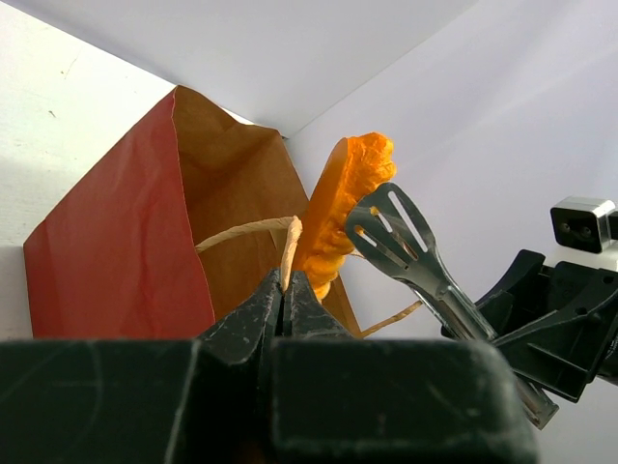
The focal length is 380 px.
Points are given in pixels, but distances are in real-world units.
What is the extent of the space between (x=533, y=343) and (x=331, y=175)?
19.2 cm

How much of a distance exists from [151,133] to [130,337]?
0.437ft

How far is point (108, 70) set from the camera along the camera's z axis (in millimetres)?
620

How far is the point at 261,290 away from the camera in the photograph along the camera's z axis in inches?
4.61

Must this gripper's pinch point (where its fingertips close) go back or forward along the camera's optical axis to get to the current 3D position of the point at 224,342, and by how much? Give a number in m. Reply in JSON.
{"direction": "back", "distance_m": 0.072}

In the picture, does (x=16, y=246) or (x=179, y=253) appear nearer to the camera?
(x=179, y=253)

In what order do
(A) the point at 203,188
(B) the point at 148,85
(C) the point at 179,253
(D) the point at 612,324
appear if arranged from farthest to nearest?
(B) the point at 148,85, (A) the point at 203,188, (D) the point at 612,324, (C) the point at 179,253

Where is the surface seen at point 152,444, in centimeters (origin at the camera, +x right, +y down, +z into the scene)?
(-1.2, 1.6, 2.9)

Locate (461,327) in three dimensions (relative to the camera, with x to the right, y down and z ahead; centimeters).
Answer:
(11.0, 6.3, 25.9)

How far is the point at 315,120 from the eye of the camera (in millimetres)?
1029

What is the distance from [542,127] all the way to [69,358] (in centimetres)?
88.4

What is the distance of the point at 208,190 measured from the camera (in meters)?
0.38

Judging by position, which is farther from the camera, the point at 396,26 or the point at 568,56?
the point at 396,26

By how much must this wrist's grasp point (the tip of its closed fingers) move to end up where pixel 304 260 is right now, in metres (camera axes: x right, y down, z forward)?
(0.007, -0.002, 0.084)

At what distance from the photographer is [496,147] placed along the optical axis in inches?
30.66

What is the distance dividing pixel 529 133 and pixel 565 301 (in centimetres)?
56.3

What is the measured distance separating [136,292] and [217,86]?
0.67 meters

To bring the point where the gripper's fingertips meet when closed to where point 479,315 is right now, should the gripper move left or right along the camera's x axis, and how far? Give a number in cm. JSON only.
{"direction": "right", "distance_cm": 12.9}

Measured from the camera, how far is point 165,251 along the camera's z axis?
21.8 cm

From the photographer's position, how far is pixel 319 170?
101.4 cm

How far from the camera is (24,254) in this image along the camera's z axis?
387mm

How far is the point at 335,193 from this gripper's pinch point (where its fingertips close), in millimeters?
86

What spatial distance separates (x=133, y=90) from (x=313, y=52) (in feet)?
1.23

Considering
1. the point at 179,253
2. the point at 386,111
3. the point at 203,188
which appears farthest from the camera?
the point at 386,111

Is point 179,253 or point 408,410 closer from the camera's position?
point 408,410

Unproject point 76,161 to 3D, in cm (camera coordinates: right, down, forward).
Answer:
(-29.3, -9.6, 48.9)

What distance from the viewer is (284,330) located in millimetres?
91
